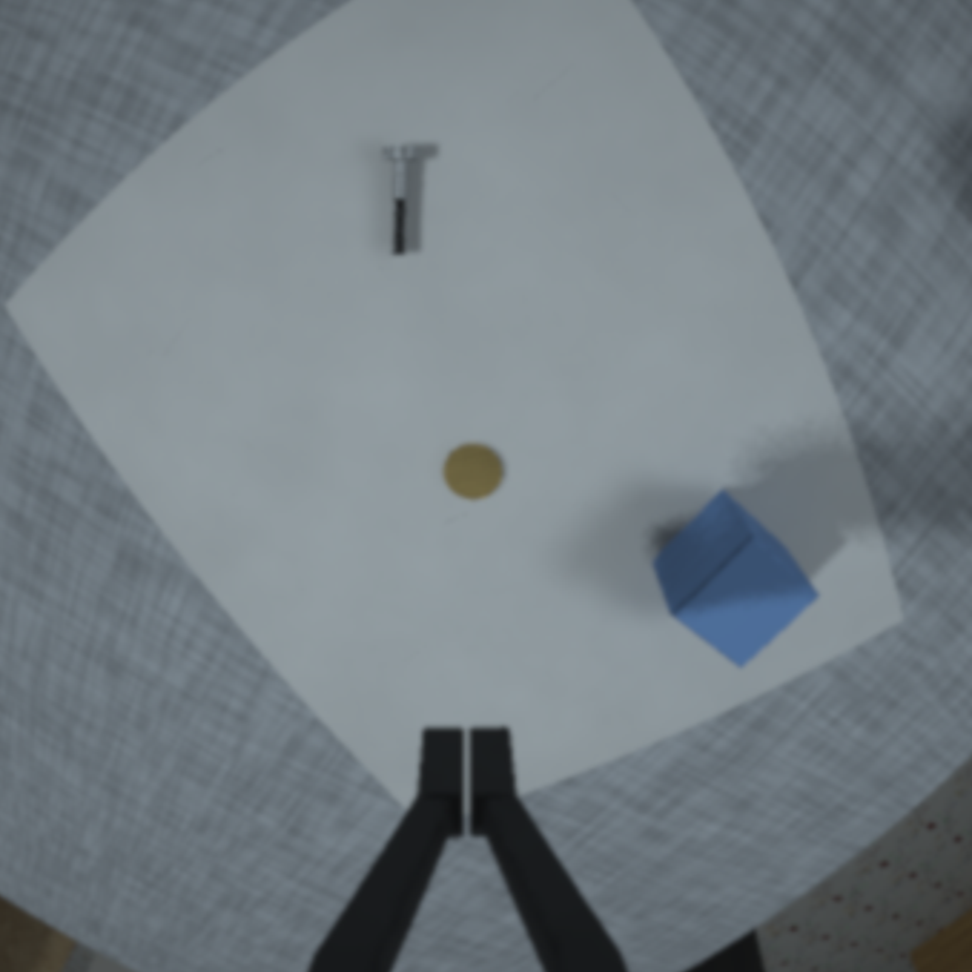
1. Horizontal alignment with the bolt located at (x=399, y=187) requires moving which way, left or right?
Left
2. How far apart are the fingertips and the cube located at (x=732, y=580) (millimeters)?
Approx. 109 mm
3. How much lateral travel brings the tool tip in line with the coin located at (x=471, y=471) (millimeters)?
Right by 2 mm
